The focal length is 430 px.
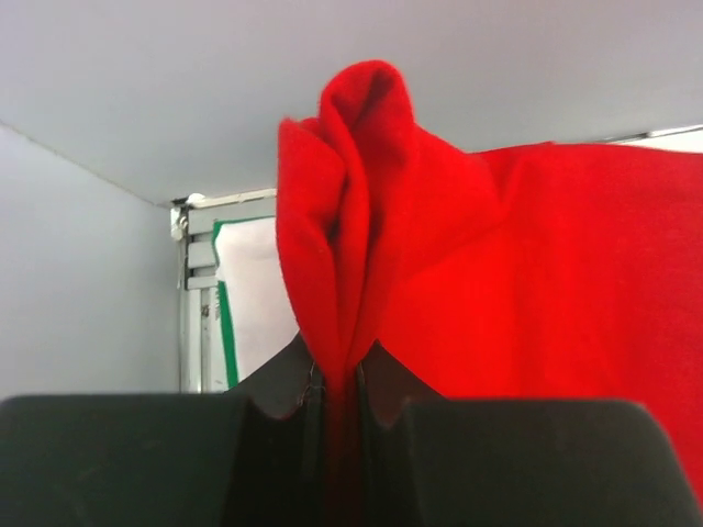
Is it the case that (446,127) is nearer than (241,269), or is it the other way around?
(241,269)

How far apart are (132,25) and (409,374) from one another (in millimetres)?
180

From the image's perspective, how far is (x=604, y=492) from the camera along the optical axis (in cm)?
2.9

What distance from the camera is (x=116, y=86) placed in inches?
8.36

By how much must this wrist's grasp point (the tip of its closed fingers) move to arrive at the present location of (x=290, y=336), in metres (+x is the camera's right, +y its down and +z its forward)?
(-0.027, 0.020, 0.086)

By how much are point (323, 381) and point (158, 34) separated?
170mm

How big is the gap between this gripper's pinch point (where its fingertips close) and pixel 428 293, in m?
0.069

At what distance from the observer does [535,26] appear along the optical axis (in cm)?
19.3

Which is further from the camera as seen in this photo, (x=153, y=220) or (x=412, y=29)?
(x=153, y=220)

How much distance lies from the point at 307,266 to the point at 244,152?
0.699 ft

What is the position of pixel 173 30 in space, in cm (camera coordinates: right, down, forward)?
(-7.2, -10.1, 18.1)

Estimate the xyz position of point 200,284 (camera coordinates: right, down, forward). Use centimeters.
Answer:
(-11.8, 1.4, 35.6)

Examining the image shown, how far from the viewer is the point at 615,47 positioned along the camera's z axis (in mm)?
210

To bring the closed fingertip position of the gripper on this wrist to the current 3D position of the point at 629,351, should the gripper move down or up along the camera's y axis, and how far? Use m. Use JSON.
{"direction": "down", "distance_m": 0.025}

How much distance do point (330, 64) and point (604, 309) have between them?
0.625ft

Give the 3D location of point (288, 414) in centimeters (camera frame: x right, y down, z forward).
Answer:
(-0.8, 2.1, 6.2)

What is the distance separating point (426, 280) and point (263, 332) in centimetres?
9.4

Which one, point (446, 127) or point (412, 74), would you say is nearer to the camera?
point (412, 74)

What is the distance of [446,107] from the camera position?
25.2 cm

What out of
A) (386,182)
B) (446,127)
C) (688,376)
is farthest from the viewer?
(446,127)

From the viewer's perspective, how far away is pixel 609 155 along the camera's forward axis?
261 millimetres

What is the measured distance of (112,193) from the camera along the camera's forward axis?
313 millimetres

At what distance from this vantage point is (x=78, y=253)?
275mm

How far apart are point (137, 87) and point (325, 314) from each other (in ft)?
0.603

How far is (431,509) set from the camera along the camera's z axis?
0.035 metres

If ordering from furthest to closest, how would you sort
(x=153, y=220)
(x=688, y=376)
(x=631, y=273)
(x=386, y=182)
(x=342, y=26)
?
(x=153, y=220)
(x=631, y=273)
(x=688, y=376)
(x=342, y=26)
(x=386, y=182)

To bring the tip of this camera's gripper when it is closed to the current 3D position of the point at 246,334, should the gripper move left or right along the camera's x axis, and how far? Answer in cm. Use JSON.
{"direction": "left", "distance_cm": 5.1}
